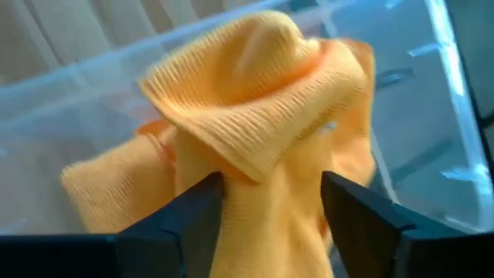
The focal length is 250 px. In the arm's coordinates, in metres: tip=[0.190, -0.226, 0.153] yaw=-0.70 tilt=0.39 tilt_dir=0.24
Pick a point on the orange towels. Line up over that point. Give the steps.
Orange towels: at (255, 101)
Spot straight below the gripper: (272, 180)
Error right in the image ≈ -0.008 m
Error up in the image ≈ 0.035 m
Image right, in the arm's axes = (cos(yaw), sin(yaw)) = (cos(-0.70), sin(-0.70)) = (0.765, -0.644)
Image up, in the arm's axes = (-sin(yaw), cos(yaw)) = (0.644, 0.765)
Move = error right · image right + error up · image up = -0.008 · (0.765, -0.644) + 0.035 · (0.644, 0.765) = (0.016, 0.032) m
Goal = tip + move = (0.190, -0.226) + (0.016, 0.032) = (0.206, -0.194) m
Length of the move = √(0.016² + 0.032²) = 0.036 m
Lined up to begin with (within 0.02 m)? 0.036 ≥ 0.02, so no
